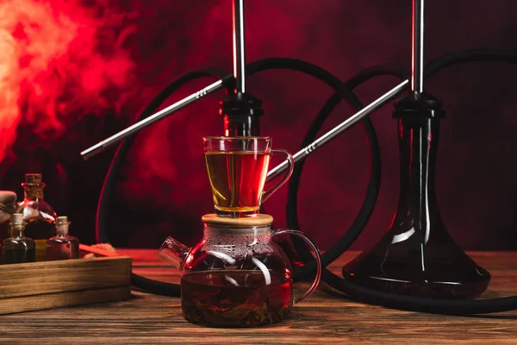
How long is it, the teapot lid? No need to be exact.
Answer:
about 9 centimetres
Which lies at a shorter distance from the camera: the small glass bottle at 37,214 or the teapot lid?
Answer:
the teapot lid
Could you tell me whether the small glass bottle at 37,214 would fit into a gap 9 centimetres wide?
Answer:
yes
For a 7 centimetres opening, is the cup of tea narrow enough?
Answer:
no
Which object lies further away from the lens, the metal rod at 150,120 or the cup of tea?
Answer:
the metal rod
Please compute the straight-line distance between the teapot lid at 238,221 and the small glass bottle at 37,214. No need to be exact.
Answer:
about 38 centimetres
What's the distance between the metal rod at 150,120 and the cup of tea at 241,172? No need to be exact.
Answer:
about 24 centimetres
